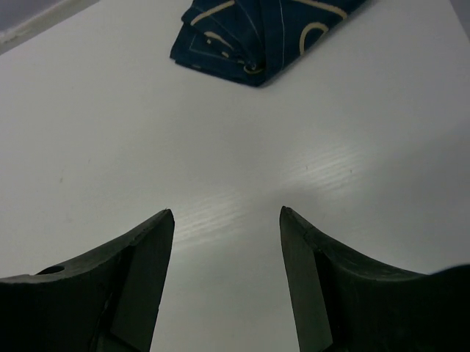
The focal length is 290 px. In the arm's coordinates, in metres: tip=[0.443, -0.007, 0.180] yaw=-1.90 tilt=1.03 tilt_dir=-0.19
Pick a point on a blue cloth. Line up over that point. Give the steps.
Blue cloth: pixel (237, 40)
Spot straight below the gripper: (267, 216)
Offset right in the picture: about -0.021 m
Offset up in the picture: about 0.178 m
Picture right, in the arm's axes = (cos(yaw), sin(yaw)) = (cos(-1.90), sin(-1.90)) = (-0.323, -0.946)
Picture up, in the arm's axes = (-sin(yaw), cos(yaw)) = (0.946, -0.323)
Move = offset right * picture right + offset up * picture up = -0.021 * (-0.323, -0.946) + 0.178 * (0.946, -0.323) = (0.175, -0.038) m
Target = tip + move = (0.443, -0.007) + (0.175, -0.038) = (0.618, -0.045) m
Distance to move = sqrt(0.175^2 + (-0.038)^2) = 0.179 m
Already lined up (within 0.02 m)? 0.179 >= 0.02, so no
